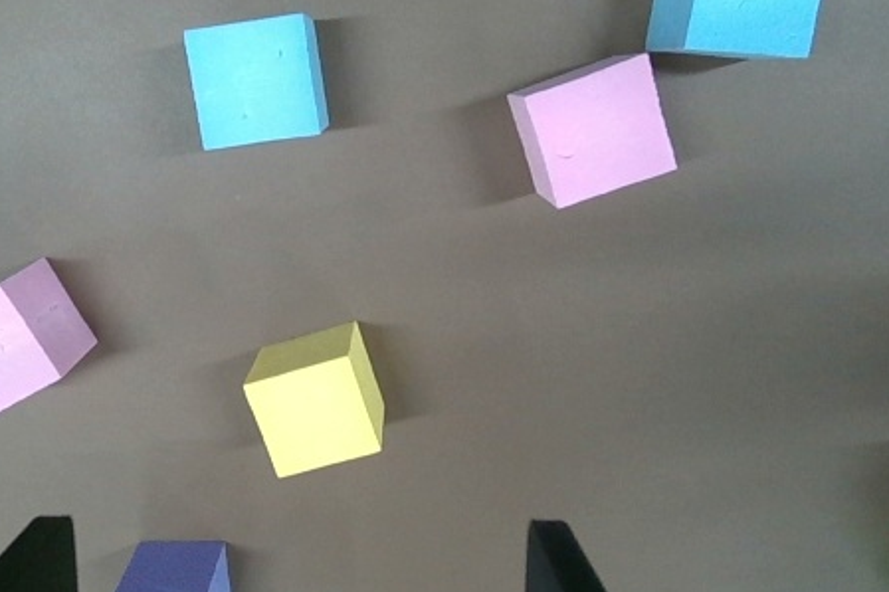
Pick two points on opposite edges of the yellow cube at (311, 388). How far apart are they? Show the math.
Actual size ≈ 7.5 cm
Opposite edges: (298, 339), (332, 461)
Size in pixels = √((332 - 298)² + (461 - 339)²) = 127 px
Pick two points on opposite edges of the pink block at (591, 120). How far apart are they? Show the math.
Actual size ≈ 6.2 cm
Opposite edges: (575, 71), (614, 190)
Size in pixels = √((614 - 575)² + (190 - 71)²) = 125 px
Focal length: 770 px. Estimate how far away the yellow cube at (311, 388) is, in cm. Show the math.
Distance from the camera = focal length · actual size / size in pixels = 770 · 7.5 / 127 = 45.5 cm
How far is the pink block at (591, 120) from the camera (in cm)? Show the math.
Distance from the camera = focal length · actual size / size in pixels = 770 · 6.2 / 125 = 38.2 cm
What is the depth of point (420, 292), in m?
0.467
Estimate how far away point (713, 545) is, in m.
0.503
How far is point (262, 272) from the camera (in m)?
0.470
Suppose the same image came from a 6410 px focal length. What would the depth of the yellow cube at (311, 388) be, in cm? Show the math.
Distance from the camera = focal length · actual size / size in pixels = 6410 · 7.5 / 127 = 378.5 cm
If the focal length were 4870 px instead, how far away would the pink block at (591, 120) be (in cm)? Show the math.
Distance from the camera = focal length · actual size / size in pixels = 4870 · 6.2 / 125 = 241.6 cm
